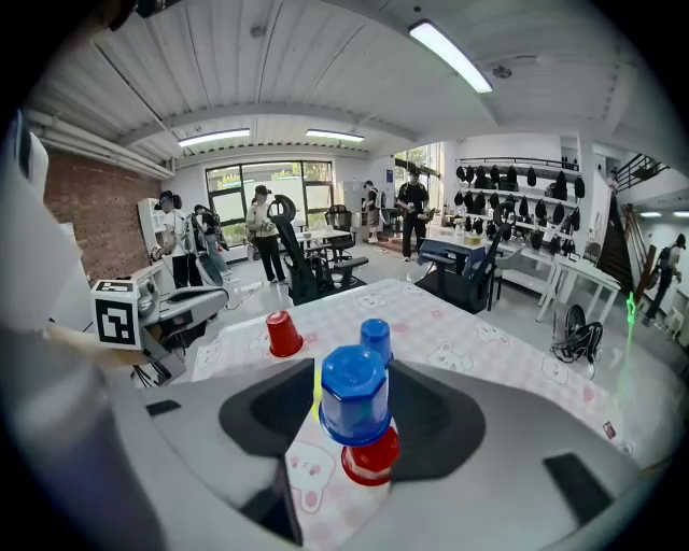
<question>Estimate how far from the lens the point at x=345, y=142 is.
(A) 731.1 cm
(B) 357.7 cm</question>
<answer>(B) 357.7 cm</answer>
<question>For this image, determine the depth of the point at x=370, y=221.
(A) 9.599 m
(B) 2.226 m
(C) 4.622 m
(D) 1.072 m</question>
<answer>(C) 4.622 m</answer>
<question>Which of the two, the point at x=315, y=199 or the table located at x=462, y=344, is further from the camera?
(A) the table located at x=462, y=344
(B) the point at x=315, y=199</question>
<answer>(B) the point at x=315, y=199</answer>
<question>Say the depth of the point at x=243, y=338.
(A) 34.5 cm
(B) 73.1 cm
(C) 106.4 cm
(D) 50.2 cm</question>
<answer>(A) 34.5 cm</answer>
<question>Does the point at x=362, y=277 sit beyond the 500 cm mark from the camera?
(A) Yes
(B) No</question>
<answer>(B) No</answer>
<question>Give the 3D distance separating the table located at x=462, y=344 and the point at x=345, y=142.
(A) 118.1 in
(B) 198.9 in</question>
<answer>(B) 198.9 in</answer>
